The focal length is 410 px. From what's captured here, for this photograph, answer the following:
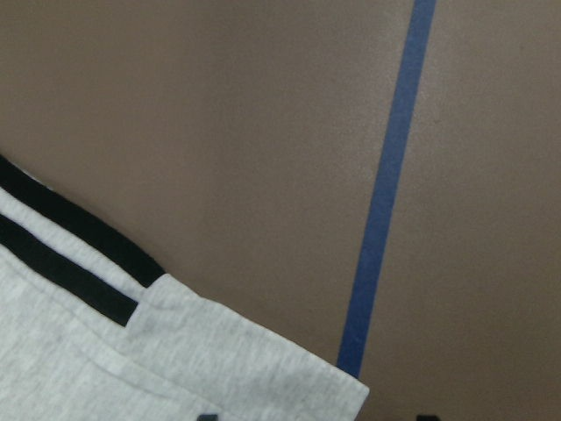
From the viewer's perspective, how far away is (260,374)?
0.551 ft

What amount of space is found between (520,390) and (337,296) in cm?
8.3

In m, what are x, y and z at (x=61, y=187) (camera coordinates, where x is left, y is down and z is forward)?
(0.102, -0.010, 0.187)

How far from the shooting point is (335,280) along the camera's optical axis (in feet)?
0.576

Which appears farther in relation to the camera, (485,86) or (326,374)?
(485,86)

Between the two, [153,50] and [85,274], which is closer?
[85,274]

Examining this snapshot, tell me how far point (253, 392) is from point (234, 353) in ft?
0.057

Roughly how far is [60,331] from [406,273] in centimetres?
15.1

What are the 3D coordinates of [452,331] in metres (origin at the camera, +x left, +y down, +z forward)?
(-0.072, 0.052, 0.170)

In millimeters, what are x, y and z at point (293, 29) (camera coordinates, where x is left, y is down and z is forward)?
(-6, -88, 199)

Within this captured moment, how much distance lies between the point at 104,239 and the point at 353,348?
11.8 cm

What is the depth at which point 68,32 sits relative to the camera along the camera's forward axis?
201mm

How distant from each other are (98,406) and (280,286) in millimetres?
90

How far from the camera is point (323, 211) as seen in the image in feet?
0.596

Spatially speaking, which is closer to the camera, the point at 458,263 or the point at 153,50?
the point at 458,263

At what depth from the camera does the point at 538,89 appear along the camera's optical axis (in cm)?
18.9

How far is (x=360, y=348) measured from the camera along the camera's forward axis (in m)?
0.170

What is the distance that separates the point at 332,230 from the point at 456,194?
0.190 ft

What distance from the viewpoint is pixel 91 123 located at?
192mm

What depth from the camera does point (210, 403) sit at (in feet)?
0.549

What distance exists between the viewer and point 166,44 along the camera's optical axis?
0.199 metres
